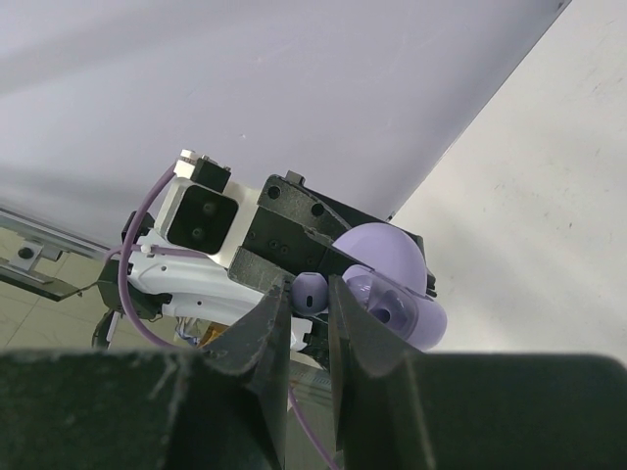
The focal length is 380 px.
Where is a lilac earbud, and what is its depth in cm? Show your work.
Pixel: (311, 290)
Opposite edges: (309, 272), (309, 316)
Span in pixels = 316 - 272 = 44 px
True span ≈ 1.6 cm
Depth = focal length · true span / span in pixels = 380 · 1.6 / 44 = 13.8 cm
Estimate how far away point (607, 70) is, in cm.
45.8
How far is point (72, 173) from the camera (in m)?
0.687
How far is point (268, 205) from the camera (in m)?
0.231
